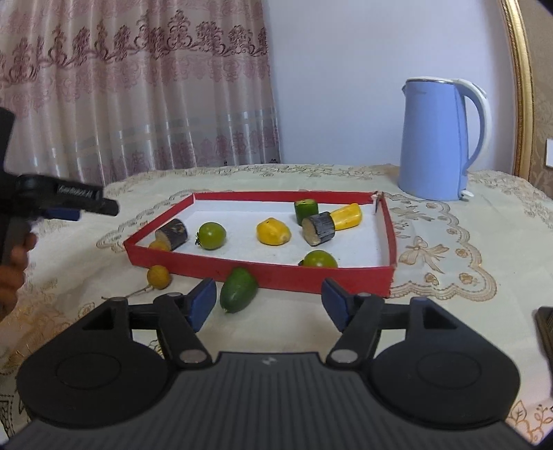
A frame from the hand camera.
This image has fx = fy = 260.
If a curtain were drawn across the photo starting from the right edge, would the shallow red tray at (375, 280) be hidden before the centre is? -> yes
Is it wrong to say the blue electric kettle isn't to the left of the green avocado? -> no
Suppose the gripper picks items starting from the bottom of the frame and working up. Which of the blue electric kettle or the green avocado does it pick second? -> the blue electric kettle
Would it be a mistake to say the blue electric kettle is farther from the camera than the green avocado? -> no
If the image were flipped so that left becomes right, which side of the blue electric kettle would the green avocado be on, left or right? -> right
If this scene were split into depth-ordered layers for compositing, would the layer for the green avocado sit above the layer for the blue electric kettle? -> yes
